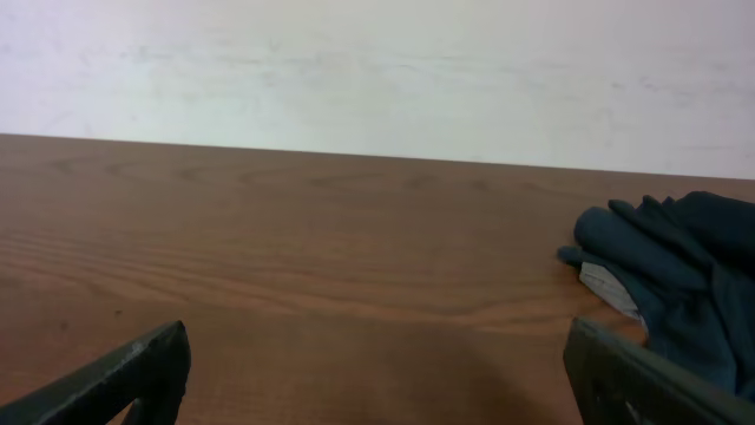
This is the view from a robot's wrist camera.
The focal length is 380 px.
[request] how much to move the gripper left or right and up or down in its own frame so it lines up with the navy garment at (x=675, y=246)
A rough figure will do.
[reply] right 268 mm, down 98 mm
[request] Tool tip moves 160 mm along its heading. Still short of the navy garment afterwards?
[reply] yep
